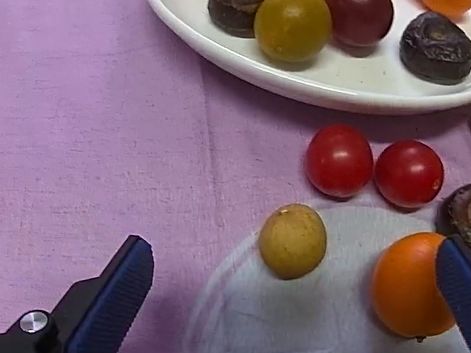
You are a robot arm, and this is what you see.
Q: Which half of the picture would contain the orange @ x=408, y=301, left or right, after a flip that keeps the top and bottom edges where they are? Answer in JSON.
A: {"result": "left"}
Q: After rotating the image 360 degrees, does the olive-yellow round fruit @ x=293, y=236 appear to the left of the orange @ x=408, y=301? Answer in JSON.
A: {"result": "yes"}
